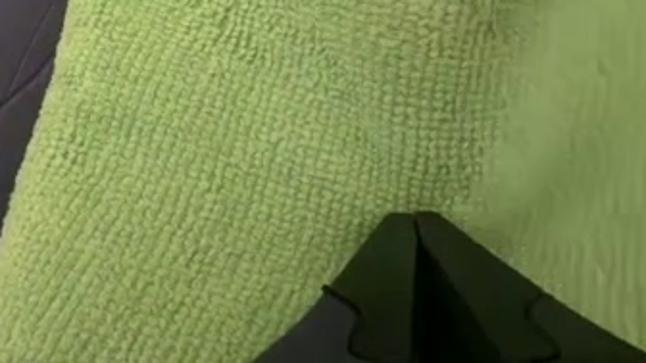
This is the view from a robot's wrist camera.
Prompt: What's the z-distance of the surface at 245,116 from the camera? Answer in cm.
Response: 10.5 cm.

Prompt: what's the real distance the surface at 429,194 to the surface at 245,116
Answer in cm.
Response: 3.3 cm.

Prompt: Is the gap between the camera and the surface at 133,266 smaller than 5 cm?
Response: Nope.

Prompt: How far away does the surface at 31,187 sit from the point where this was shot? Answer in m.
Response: 0.102 m.

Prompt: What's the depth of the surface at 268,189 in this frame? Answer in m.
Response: 0.103 m.

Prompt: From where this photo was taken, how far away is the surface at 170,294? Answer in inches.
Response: 3.9 in.

